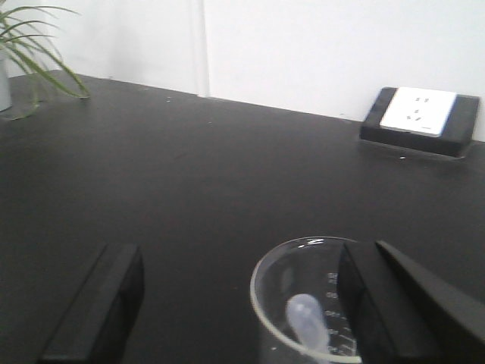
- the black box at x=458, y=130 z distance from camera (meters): 0.531
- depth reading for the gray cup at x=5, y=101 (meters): 0.849
